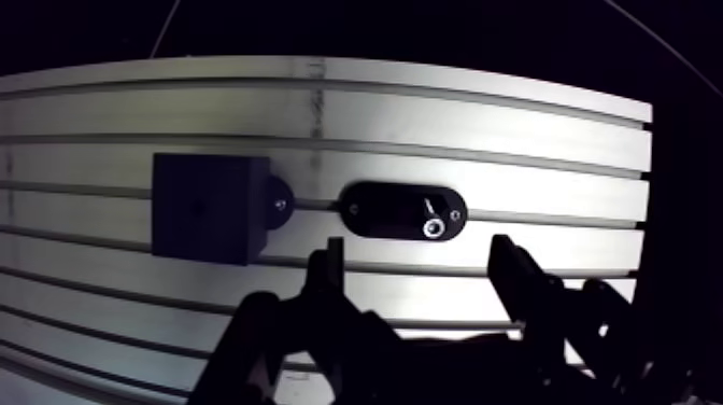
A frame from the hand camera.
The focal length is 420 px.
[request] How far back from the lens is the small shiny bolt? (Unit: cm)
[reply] Roughly 29.8 centimeters.
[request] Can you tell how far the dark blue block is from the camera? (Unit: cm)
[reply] It's about 27.3 centimeters away.
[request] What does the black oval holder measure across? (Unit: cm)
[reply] 4.5 centimeters, roughly.
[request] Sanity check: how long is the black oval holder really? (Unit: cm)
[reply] 10.7 centimeters, roughly.
